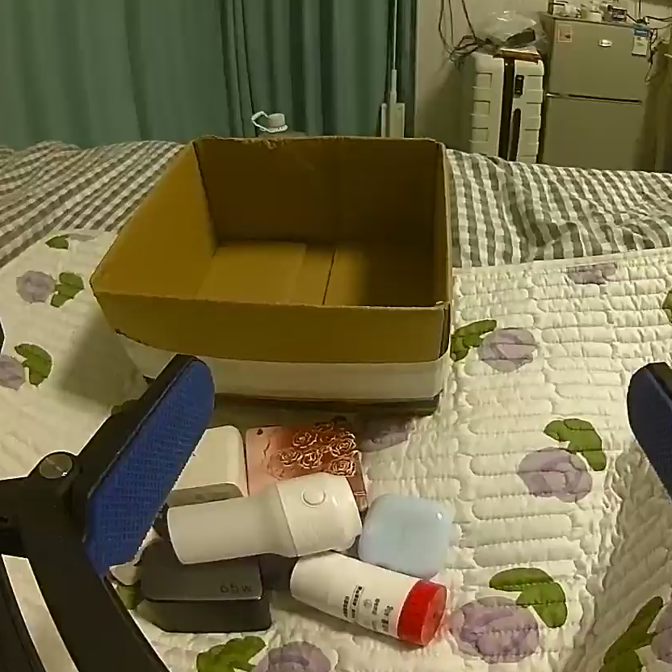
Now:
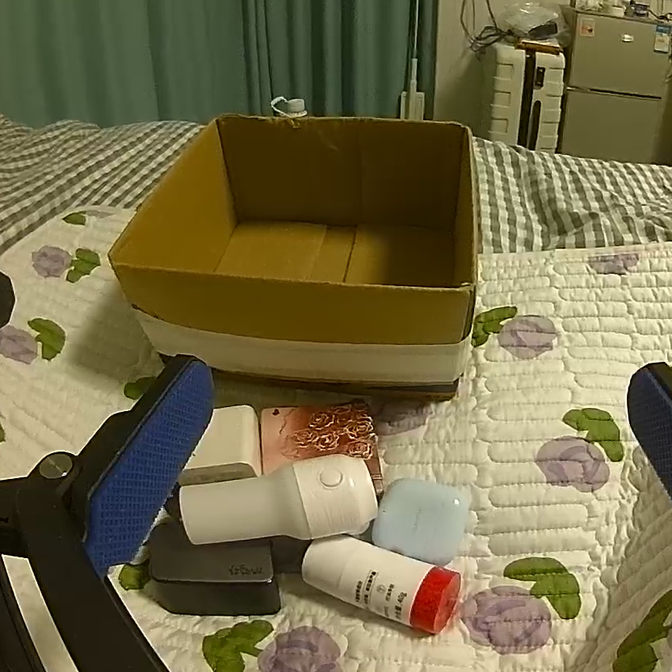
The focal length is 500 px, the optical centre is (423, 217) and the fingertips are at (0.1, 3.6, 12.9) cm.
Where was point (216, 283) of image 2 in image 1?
[196, 307]
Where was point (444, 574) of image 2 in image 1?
[429, 587]
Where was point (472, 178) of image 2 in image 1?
[448, 193]
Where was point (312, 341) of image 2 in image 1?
[292, 361]
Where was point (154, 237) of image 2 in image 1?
[135, 262]
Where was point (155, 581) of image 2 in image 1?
[148, 600]
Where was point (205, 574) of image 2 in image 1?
[196, 593]
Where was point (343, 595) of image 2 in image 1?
[332, 610]
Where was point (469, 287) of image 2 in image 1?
[444, 305]
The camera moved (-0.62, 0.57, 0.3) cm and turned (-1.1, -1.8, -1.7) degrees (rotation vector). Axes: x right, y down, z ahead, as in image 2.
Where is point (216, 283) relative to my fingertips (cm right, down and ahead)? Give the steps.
In image 1: (196, 307)
Lens distortion: too large to triangulate
Depth ≈ 25.4 cm
Right of the camera ≈ -11.3 cm
Down from the camera ≈ 3.6 cm
Offset = (right, down, depth) − fingertips = (-11.3, 3.6, 25.4) − (0.1, 3.6, 12.9) = (-11.4, 0.0, 12.5) cm
Is that point where the fingertips would close? no
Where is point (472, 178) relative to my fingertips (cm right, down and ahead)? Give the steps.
In image 1: (448, 193)
Lens distortion: small
Corrected for the turn = (448, 193) rotated by (1.1, 1.8, 1.7) degrees = (465, 184)
Shift in x = 465 − 472 = -7 px, too small to triangulate
Depth ≈ 33.9 cm
Right of the camera = (x − centre x) × depth / focal length = (472 − 423) × 33.9 / 500 = 3.3 cm
Down from the camera = (y − centre y) × depth / focal length = (178 − 217) × 33.9 / 500 = -2.6 cm
Offset = (right, down, depth) − fingertips = (3.3, -2.6, 33.9) − (0.1, 3.6, 12.9) = (3.2, -6.2, 21.0) cm
Is that point where the fingertips would close? no
